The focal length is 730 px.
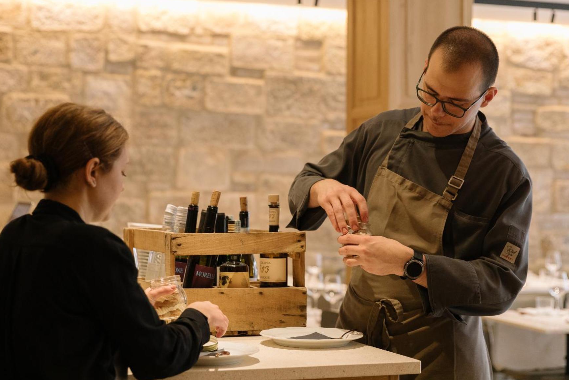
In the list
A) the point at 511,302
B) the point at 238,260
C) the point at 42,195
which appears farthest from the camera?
the point at 42,195

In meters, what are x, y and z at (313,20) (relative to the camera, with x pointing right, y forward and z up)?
(0.27, 6.80, 1.59)

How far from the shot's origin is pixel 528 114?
7.33 meters

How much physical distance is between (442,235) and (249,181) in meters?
4.66

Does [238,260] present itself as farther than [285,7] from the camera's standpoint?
No

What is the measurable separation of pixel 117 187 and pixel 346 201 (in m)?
0.71

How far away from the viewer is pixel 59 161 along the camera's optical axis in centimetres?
149

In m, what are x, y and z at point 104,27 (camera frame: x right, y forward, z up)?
(-1.57, 6.33, 1.41)

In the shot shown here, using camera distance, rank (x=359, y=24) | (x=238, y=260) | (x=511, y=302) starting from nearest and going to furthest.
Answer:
(x=511, y=302), (x=238, y=260), (x=359, y=24)

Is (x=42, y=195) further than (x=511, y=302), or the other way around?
(x=42, y=195)

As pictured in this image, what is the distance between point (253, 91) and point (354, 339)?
15.6 ft

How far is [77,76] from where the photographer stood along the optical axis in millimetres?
6277

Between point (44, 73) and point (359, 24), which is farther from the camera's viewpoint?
point (44, 73)

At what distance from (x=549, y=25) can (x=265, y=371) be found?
6699 mm

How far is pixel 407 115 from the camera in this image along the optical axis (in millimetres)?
2343

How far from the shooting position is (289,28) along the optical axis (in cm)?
676

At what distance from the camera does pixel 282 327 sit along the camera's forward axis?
218 cm

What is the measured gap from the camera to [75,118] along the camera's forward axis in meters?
1.49

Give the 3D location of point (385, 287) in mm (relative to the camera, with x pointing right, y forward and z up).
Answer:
(297, 2143, -287)

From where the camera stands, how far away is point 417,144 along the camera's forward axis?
2.21 metres

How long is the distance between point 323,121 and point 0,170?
114 inches

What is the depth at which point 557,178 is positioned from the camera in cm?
741

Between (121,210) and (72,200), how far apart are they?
497cm
